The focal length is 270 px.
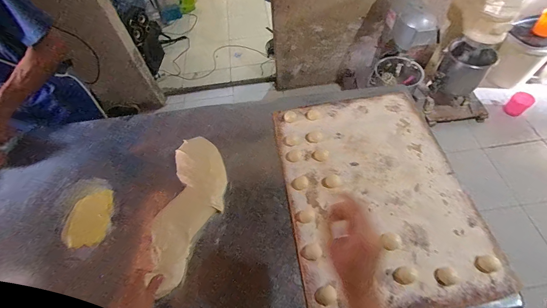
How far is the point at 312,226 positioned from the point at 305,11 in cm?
153.3

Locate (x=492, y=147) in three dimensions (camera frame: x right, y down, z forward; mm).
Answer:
(1470, -47, 1801)

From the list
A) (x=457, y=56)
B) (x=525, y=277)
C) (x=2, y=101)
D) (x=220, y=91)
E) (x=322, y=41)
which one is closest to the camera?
(x=2, y=101)

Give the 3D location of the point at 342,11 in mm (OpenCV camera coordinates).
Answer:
(448, -926, 1748)

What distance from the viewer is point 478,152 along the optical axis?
5.650 feet

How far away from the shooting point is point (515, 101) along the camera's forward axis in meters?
1.731

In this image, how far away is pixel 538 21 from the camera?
1707 mm

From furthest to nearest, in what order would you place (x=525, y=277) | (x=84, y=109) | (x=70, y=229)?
(x=525, y=277) > (x=84, y=109) > (x=70, y=229)

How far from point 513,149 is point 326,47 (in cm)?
138.2

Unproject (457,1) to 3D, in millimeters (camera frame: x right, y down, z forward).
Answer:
(1028, -853, 1498)

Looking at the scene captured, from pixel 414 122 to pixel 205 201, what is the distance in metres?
0.614

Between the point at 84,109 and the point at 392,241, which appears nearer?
the point at 392,241

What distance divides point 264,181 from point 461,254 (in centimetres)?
45.7

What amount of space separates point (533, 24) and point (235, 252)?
7.724 feet

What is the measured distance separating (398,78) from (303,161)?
4.616 ft

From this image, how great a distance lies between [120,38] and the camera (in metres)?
1.705

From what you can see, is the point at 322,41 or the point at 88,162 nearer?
the point at 88,162

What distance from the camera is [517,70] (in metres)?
1.894

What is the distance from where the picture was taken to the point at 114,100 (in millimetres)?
1855

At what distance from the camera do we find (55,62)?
81.7cm

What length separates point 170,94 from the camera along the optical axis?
2127 mm

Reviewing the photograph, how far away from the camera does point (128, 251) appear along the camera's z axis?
61.3 centimetres

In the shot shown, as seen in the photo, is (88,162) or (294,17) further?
(294,17)
